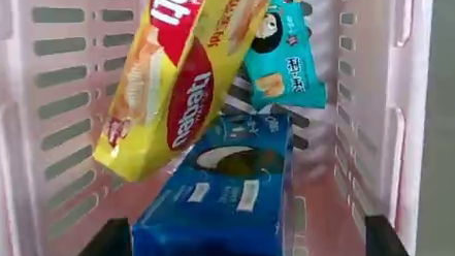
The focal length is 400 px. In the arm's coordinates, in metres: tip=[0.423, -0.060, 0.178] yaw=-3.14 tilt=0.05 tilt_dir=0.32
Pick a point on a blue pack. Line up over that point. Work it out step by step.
Blue pack: at (214, 237)
Spot straight below the gripper: (255, 203)
Offset right in the image: about -0.015 m
Offset up in the image: about -0.007 m
Image right, in the arm's axes = (cos(yaw), sin(yaw)) = (cos(-3.14), sin(-3.14)) = (-1.000, -0.002)
Image up, in the arm's axes = (-sin(yaw), cos(yaw)) = (0.002, -1.000)
Move = offset right * image right + offset up * image up = -0.015 * (-1.000, -0.002) + (-0.007) * (0.002, -1.000) = (0.015, 0.007) m
New position = tip + move = (0.423, -0.060) + (0.015, 0.007) = (0.438, -0.053) m
Distance to move = sqrt(0.015^2 + 0.007^2) = 0.017 m
Lined up before the move (within 0.02 m)? 0.017 < 0.02, so yes
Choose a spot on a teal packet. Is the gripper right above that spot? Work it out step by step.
Teal packet: at (280, 66)
Spot straight below the gripper: (255, 203)
Offset right in the image: about 0.006 m
Offset up in the image: about 0.046 m
Image right, in the arm's axes = (cos(yaw), sin(yaw)) = (cos(-3.14), sin(-3.14)) = (-1.000, -0.002)
Image up, in the arm's axes = (-sin(yaw), cos(yaw)) = (0.002, -1.000)
Move = offset right * image right + offset up * image up = 0.006 * (-1.000, -0.002) + 0.046 * (0.002, -1.000) = (-0.006, -0.046) m
New position = tip + move = (0.423, -0.060) + (-0.006, -0.046) = (0.417, -0.106) m
Distance to move = sqrt((-0.006)^2 + (-0.046)^2) = 0.046 m
Lined up (within 0.02 m)? 0.046 >= 0.02, so no
